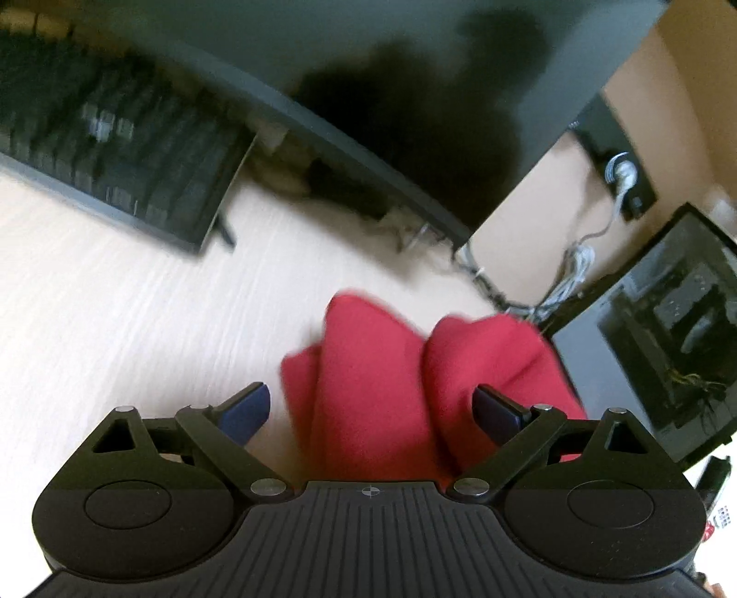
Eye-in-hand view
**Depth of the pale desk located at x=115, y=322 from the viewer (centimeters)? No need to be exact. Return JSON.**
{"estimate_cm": 14}

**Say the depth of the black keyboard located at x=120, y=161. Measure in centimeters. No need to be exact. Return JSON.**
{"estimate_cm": 16}

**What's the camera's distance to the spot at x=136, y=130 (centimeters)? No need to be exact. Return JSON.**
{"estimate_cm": 17}

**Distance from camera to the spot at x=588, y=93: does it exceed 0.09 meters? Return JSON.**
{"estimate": true}

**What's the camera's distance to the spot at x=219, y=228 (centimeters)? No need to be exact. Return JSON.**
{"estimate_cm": 23}

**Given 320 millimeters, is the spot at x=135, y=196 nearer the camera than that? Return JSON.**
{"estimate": true}

